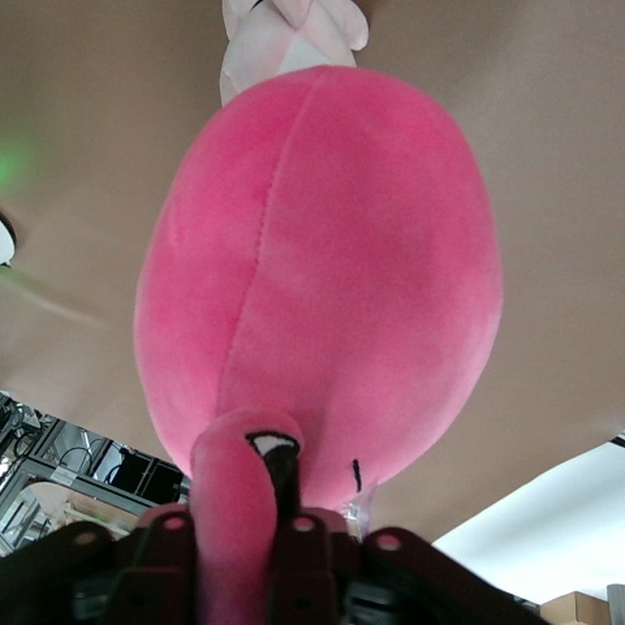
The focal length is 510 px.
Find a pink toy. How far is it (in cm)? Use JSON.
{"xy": [320, 296], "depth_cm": 14.6}
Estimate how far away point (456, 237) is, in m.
0.160
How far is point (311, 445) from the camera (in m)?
0.141
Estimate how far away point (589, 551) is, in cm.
100.5
